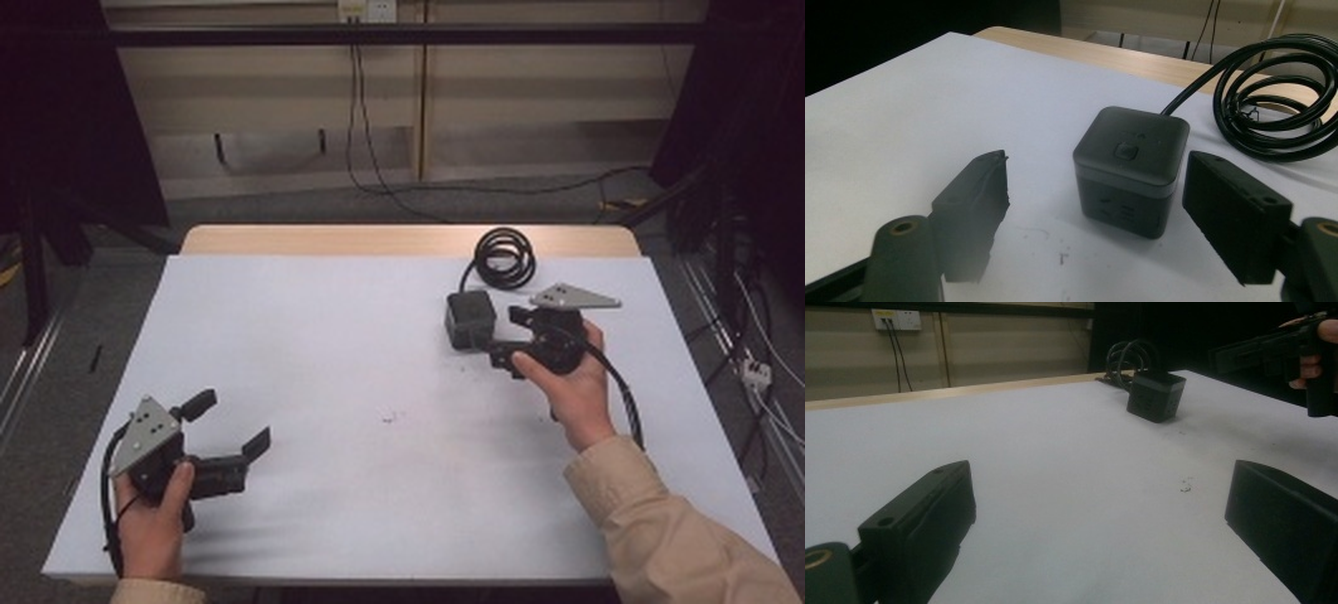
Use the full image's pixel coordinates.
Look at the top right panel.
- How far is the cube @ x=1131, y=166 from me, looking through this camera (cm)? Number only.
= 14.8
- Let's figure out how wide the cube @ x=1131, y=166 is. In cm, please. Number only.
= 5.7
